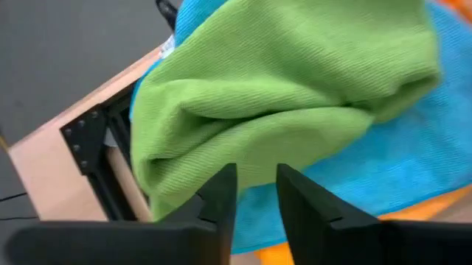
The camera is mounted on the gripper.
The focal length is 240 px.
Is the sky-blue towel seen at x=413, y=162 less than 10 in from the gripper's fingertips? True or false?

True

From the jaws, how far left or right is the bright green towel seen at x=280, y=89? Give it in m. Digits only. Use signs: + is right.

0.020

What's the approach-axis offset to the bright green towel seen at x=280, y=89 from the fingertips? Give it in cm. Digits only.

7.2

